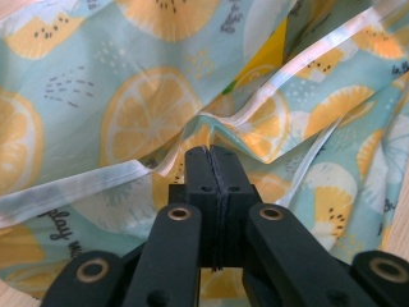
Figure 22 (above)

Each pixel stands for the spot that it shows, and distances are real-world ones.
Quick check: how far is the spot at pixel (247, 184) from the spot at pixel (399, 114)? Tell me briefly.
About 143 millimetres.

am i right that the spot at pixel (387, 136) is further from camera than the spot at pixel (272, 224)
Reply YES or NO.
YES.

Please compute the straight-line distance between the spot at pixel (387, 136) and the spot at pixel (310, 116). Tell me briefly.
About 55 millimetres apart.

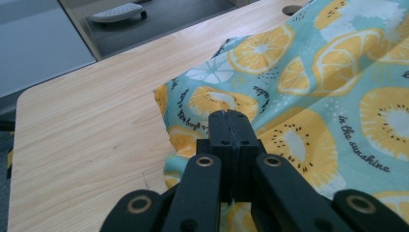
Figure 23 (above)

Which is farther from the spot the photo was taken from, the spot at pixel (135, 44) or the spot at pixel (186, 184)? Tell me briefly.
That's the spot at pixel (135, 44).

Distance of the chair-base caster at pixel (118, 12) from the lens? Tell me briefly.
Depth: 1599 millimetres.

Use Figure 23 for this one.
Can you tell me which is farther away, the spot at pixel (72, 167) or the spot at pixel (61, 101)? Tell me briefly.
The spot at pixel (61, 101) is further.

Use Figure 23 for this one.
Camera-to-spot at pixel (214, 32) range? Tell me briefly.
Somewhere near 421 millimetres.

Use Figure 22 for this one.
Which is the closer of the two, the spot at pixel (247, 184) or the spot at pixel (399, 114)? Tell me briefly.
The spot at pixel (247, 184).

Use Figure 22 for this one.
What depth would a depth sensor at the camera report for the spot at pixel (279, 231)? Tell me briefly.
67 millimetres from the camera.

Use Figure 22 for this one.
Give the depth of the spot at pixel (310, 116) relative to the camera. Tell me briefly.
The spot at pixel (310, 116) sits about 155 millimetres away.

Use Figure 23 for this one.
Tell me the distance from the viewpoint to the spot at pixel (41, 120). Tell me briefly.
It's 320 millimetres away.

